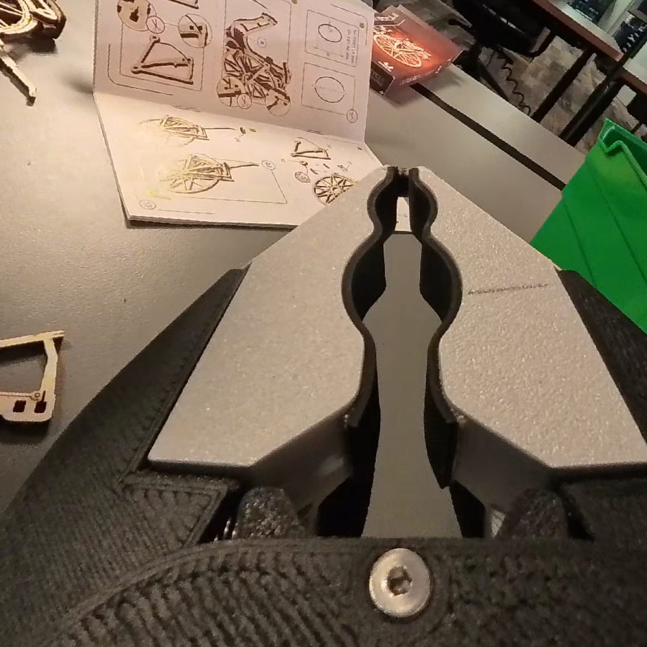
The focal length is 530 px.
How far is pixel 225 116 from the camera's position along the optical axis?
0.285 m

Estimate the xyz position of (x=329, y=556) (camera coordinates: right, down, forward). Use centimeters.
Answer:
(0.1, 2.2, 5.9)

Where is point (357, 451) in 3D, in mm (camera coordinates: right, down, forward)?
(6, 16, 79)

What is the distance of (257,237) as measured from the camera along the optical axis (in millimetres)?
237

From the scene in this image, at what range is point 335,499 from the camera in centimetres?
17.7

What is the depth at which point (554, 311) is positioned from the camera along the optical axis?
8.3 centimetres

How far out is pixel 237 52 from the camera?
11.01 inches

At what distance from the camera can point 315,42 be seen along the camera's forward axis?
0.303 m

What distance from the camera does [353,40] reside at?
0.318 meters

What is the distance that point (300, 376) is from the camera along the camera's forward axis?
8.0 centimetres

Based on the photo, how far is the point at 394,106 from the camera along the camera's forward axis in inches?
16.08
